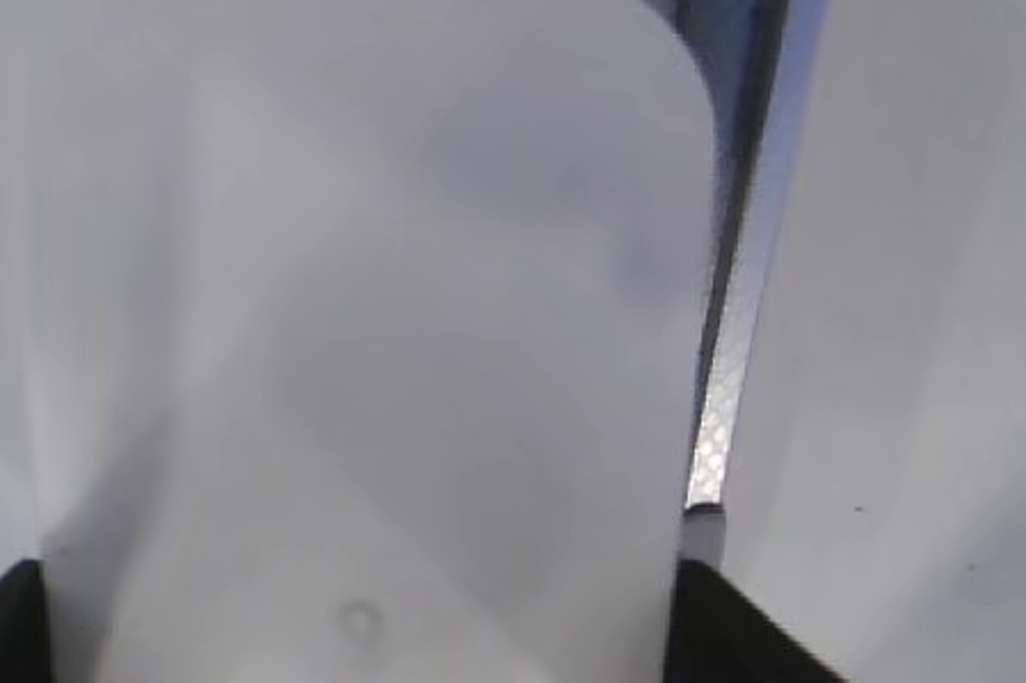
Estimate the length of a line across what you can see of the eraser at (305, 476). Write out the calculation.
Real size ~ 5.8 cm
Edge pixels: (42, 476), (682, 476)
Size in the image = 682 - 42 = 640 px
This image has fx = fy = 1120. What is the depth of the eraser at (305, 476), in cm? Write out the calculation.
Distance from the camera = focal length * real size / size in the image = 1120 * 5.8 / 640 = 10.2 cm
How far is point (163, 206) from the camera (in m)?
0.094
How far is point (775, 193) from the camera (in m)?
0.172
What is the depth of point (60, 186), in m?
0.093
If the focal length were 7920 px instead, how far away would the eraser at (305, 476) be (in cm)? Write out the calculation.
Distance from the camera = focal length * real size / size in the image = 7920 * 5.8 / 640 = 71.8 cm
